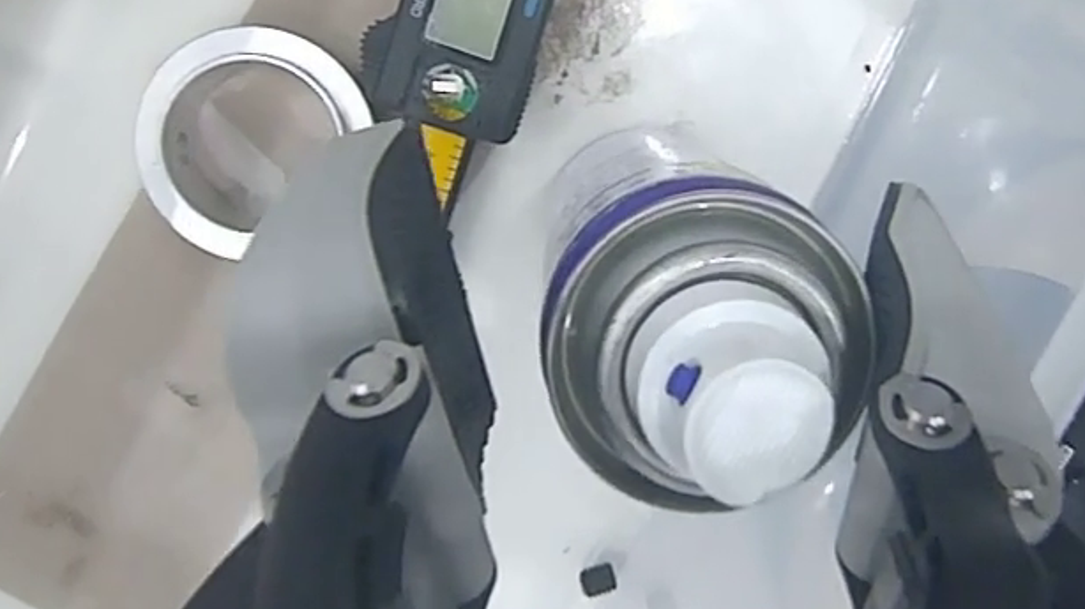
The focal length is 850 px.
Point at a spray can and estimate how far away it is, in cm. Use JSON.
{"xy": [705, 336], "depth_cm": 9.6}
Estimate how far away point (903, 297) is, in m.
0.110
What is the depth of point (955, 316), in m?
0.107
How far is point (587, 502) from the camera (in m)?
0.210
